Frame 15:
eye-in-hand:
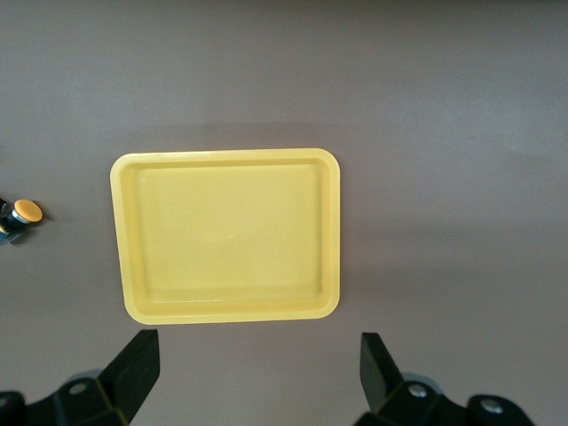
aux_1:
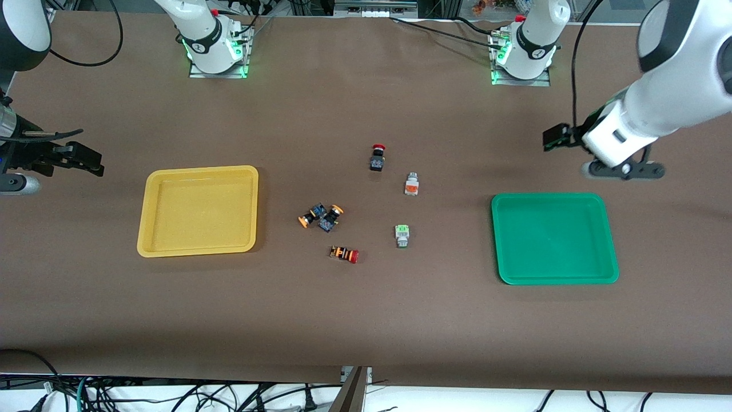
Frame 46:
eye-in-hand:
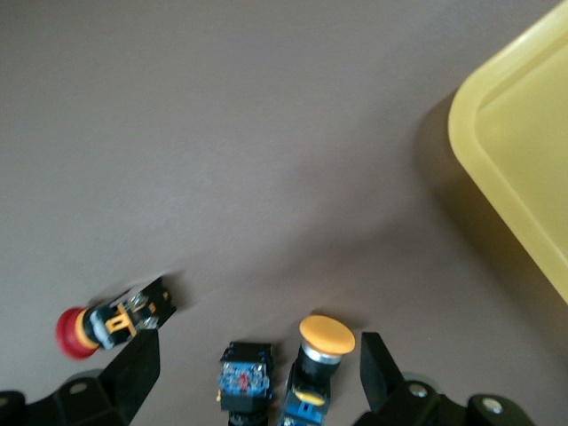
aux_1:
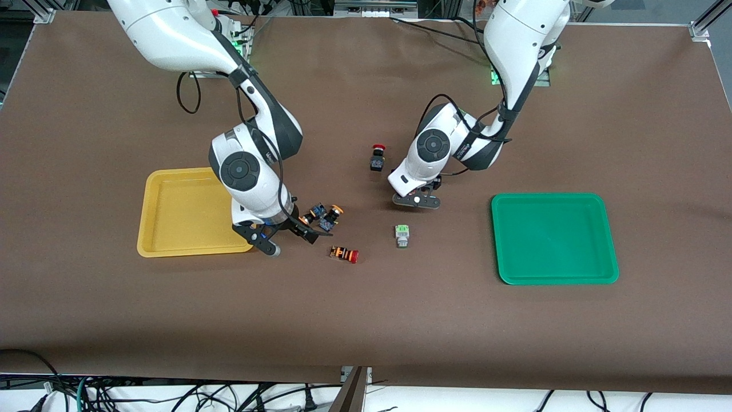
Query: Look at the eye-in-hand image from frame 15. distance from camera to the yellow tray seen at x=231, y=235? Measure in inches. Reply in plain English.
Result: It's about 21.3 in away.
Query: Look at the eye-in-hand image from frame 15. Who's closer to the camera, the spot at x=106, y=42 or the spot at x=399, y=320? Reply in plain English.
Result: I'd say the spot at x=106, y=42.
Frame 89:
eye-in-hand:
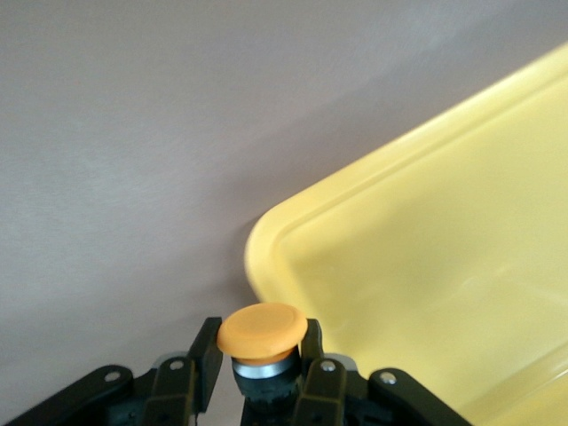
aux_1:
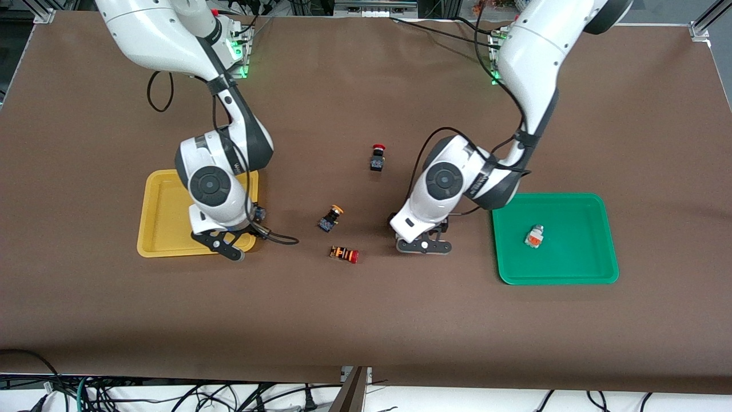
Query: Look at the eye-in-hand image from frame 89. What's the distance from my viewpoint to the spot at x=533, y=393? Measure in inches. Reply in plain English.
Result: The camera is 10.9 in from the spot at x=533, y=393.
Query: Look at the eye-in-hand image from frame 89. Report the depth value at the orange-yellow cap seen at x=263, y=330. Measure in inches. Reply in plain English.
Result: Roughly 5.4 in from the viewpoint.
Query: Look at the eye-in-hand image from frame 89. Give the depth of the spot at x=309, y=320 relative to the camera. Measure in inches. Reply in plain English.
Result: 6.0 in, roughly.
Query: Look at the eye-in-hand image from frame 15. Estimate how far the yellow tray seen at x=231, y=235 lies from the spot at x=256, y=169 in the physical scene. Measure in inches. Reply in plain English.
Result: Approximately 4.4 in.
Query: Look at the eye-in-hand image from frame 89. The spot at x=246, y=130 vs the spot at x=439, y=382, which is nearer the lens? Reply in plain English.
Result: Going with the spot at x=246, y=130.
